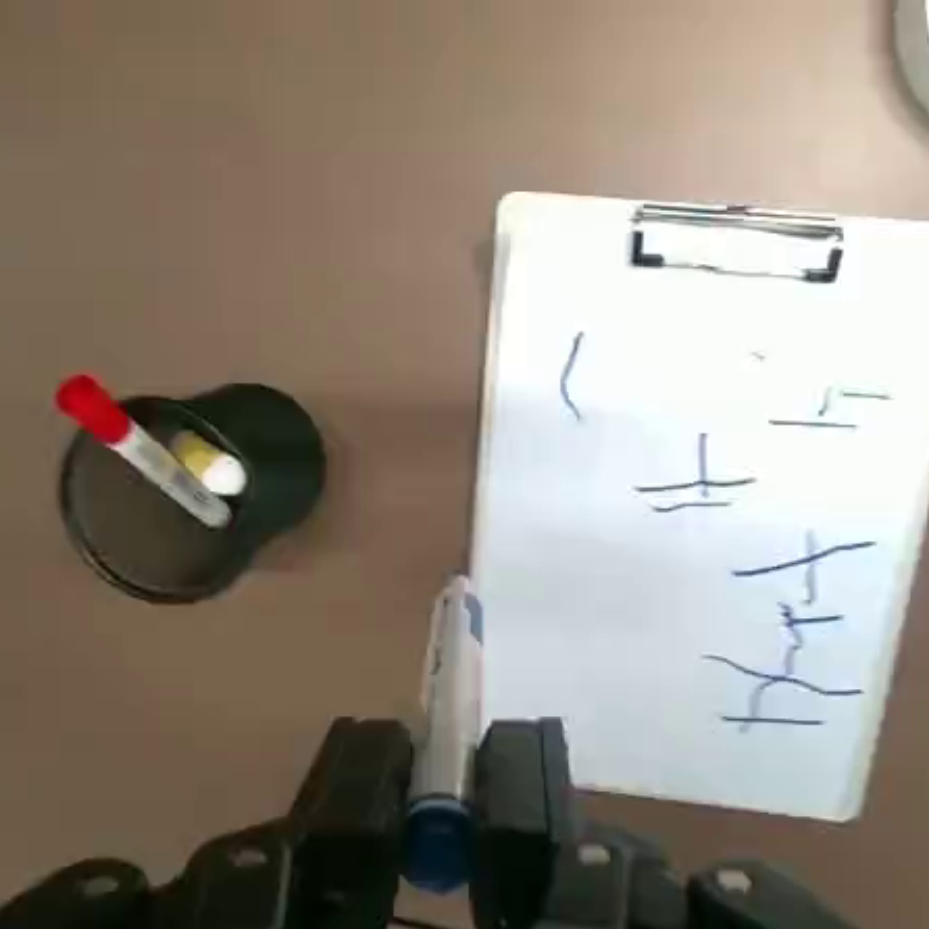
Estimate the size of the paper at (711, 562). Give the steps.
Real span ≈ 27.7 cm
Edge pixels: (690, 801), (737, 278)
Apparent span = √((737 − 690)² + (801 − 278)²) = 525 px
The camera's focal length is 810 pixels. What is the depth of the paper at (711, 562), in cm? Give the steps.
Depth = focal length × real span ÷ apparent span = 810 × 27.7 ÷ 525 = 42.7 cm
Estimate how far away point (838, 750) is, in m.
0.43
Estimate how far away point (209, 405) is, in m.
0.34
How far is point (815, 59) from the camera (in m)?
0.35
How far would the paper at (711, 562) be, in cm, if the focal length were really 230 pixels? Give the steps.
Depth = focal length × real span ÷ apparent span = 230 × 27.7 ÷ 525 = 12.1 cm
